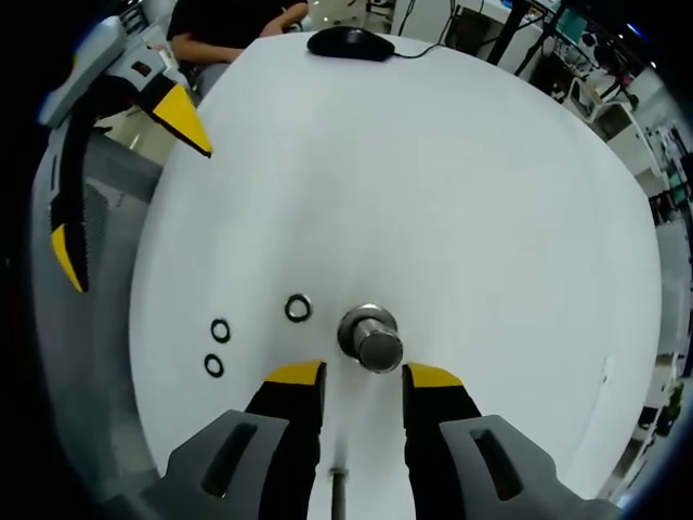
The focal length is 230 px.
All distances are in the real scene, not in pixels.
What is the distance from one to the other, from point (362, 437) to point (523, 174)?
27.5 cm

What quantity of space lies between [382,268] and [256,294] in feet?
0.291

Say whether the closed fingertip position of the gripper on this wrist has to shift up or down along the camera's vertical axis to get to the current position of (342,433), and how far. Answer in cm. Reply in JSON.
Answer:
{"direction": "down", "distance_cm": 5.9}

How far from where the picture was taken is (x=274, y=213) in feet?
0.516

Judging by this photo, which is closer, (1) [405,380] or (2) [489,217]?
(1) [405,380]

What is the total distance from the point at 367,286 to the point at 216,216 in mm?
130

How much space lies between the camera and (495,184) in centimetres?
16.9

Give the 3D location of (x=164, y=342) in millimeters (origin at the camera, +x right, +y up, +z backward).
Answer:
(-163, -66, -138)

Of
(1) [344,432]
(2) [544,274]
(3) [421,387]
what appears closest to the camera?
(3) [421,387]

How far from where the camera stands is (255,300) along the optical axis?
0.147 meters

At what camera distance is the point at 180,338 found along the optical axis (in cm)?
13.9

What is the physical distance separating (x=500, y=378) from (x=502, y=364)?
0.012 metres

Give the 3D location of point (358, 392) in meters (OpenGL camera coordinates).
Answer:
(0.003, -0.086, -0.139)

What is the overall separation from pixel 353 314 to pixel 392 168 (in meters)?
0.113

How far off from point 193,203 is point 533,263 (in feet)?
0.990

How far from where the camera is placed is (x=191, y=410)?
0.129m

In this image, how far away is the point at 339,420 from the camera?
5.30 inches

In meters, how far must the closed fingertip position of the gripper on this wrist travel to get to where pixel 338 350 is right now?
0.024

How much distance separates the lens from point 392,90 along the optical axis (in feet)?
0.602

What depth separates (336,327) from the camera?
0.478ft

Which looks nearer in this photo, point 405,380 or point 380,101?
point 405,380

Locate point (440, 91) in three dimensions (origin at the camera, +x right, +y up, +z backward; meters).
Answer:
(0.094, 0.192, -0.187)

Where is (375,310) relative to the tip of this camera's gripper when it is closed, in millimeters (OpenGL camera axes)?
(8, 35, -10)

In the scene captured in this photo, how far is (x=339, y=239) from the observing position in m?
0.155

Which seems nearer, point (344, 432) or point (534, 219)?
point (344, 432)

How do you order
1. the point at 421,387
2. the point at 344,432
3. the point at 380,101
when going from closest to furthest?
the point at 421,387
the point at 344,432
the point at 380,101

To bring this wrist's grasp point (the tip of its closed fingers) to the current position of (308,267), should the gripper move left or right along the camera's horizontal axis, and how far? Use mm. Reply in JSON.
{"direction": "left", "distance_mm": 35}
